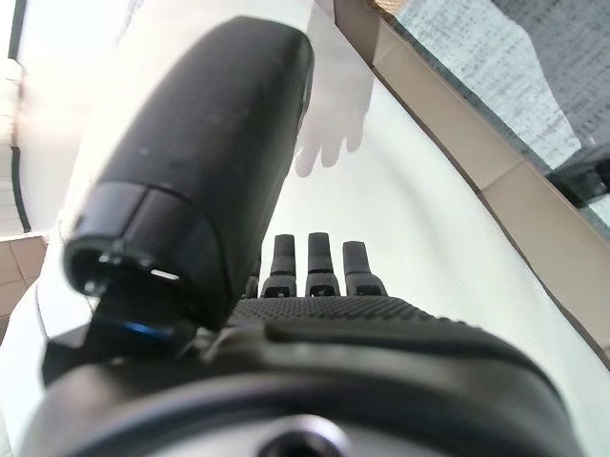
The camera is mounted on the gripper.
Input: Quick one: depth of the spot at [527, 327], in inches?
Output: 11.4 in
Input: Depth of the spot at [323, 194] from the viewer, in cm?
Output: 31.7 cm
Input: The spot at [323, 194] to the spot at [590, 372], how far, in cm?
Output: 33.6 cm
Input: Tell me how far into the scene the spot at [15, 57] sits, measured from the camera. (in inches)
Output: 85.6 in
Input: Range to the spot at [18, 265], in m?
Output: 2.123 m
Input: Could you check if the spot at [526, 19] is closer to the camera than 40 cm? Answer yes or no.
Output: no
